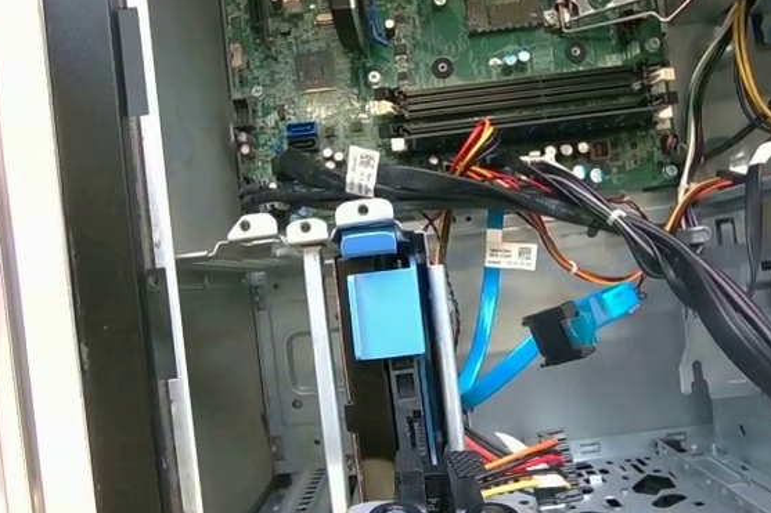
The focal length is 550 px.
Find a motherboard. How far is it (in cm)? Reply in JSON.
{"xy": [514, 11], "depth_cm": 30.5}
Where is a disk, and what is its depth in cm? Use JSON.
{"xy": [382, 315], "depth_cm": 16.6}
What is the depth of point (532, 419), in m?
0.32
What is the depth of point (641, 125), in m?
0.30
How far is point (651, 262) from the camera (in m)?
0.24
